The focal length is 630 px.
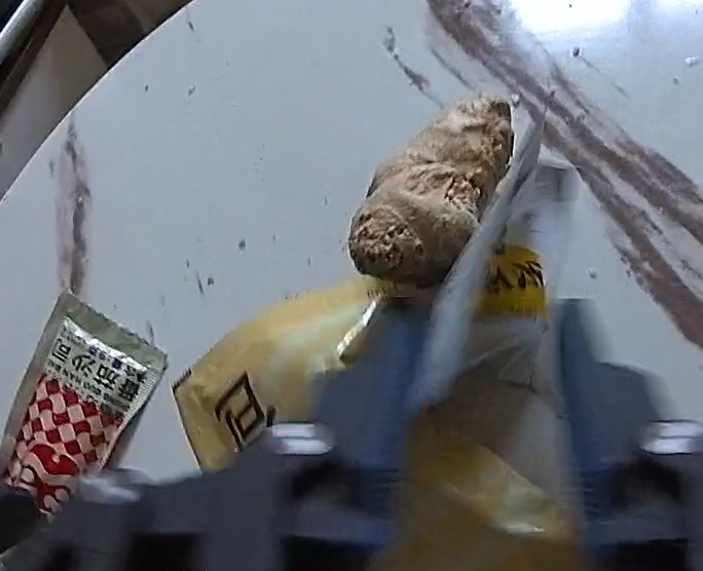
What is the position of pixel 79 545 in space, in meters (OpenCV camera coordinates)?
(-0.037, 0.036, 0.075)

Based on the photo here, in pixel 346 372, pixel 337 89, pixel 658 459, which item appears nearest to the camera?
pixel 658 459

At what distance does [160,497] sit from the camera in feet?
0.279

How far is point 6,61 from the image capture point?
0.708 metres

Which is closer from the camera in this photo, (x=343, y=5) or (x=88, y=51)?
(x=343, y=5)

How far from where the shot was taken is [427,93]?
0.605ft

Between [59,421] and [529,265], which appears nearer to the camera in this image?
[529,265]

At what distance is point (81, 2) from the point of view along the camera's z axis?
2.698ft

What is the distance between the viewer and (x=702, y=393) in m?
0.119

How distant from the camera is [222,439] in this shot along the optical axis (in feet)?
0.498

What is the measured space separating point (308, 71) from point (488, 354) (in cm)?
12.5

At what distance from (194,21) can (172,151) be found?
0.251 feet

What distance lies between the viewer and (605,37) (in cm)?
16.9

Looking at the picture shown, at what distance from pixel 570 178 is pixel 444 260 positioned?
0.055 meters

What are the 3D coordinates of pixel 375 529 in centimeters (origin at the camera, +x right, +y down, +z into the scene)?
(0.2, 3.1, 7.7)

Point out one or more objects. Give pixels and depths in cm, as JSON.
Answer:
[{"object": "ginger", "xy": [435, 198], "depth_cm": 12.1}, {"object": "yellow packet", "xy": [250, 383], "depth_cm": 14.5}, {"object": "silver wrapper", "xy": [496, 260], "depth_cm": 12.5}]

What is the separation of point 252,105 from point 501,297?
126 mm

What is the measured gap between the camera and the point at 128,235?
0.206m
